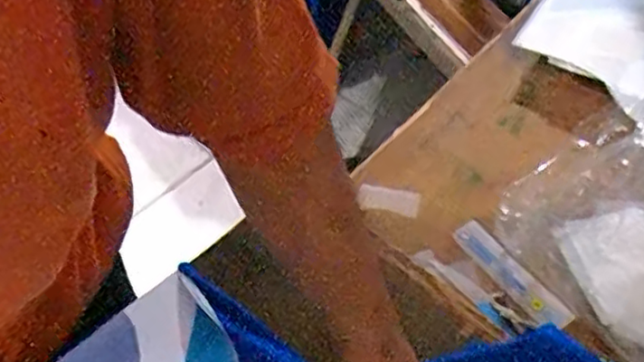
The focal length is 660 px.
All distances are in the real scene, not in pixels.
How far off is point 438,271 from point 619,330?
0.164m

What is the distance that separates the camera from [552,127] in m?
0.704

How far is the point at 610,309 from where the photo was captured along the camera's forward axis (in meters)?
0.588

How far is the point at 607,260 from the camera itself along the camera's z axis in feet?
2.004

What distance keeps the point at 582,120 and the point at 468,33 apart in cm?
54.0

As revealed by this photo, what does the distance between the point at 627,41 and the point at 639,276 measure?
269 mm

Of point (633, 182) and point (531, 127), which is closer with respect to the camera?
point (633, 182)

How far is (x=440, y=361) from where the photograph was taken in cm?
50.3

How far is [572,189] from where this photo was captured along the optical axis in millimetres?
642

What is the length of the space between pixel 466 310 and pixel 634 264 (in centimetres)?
17.0

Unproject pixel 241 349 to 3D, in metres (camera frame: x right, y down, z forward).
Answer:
(-0.065, 0.135, 0.528)

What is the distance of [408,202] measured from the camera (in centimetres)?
67.6

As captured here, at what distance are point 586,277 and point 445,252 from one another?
12.9 cm

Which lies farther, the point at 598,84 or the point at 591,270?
the point at 598,84

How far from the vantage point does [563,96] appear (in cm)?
71.7

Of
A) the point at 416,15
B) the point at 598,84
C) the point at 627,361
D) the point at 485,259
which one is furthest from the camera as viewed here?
the point at 416,15

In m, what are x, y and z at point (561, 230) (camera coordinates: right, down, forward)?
(0.227, 0.047, 0.623)

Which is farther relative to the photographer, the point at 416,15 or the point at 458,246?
the point at 416,15

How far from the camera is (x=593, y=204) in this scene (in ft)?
2.063

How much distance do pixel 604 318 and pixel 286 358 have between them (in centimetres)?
28.8

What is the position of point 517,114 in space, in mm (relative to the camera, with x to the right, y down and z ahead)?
(217, -74, 729)

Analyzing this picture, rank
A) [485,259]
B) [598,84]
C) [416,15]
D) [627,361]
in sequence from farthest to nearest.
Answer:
[416,15] → [598,84] → [485,259] → [627,361]

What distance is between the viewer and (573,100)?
2.325 ft
